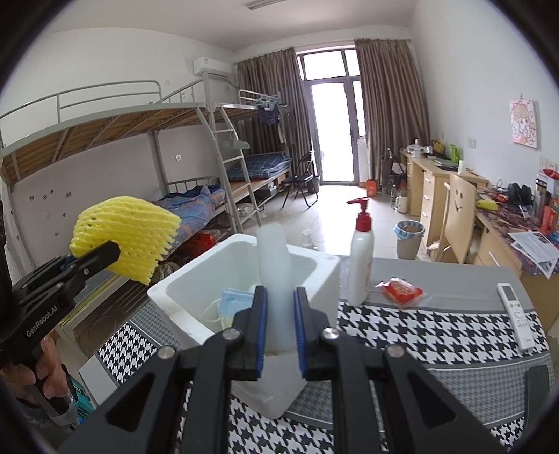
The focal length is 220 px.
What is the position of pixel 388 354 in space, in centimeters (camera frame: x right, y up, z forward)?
(4.0, -4.3, 6.3)

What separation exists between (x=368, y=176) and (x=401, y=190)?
1047mm

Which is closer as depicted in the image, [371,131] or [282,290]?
[282,290]

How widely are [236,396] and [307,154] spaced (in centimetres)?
296.9

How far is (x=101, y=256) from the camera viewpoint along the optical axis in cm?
12.7

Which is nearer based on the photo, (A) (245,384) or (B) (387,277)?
(A) (245,384)

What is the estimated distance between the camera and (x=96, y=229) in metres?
0.128

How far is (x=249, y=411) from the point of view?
221mm

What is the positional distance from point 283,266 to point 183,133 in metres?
3.203

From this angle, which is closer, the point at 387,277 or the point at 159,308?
the point at 159,308

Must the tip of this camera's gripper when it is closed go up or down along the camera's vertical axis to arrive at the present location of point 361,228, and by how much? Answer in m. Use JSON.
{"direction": "up", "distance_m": 0.051}

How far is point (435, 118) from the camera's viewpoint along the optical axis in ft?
7.132

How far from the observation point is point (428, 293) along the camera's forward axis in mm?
352

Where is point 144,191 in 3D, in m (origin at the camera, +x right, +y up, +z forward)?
(-1.632, 0.564, 2.165)

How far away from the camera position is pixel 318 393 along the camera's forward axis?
0.236 meters

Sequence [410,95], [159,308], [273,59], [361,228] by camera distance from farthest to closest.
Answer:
[273,59] > [410,95] > [361,228] > [159,308]

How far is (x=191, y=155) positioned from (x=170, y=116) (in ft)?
3.688

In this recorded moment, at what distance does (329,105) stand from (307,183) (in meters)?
1.540

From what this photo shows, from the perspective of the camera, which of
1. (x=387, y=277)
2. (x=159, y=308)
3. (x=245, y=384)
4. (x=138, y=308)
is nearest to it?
(x=245, y=384)

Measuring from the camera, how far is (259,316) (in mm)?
93

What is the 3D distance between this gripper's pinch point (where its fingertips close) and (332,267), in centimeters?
11.6

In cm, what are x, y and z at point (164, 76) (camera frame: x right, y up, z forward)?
(-160.4, 225.0, 201.0)

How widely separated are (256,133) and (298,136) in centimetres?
86.3

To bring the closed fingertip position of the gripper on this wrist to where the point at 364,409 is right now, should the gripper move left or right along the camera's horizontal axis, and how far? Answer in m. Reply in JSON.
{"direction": "right", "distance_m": 0.022}

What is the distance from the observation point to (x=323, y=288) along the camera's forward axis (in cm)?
21.2

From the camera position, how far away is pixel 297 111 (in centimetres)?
331.8

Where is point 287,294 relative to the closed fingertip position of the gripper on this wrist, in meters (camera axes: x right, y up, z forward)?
(0.004, 0.004, -0.007)
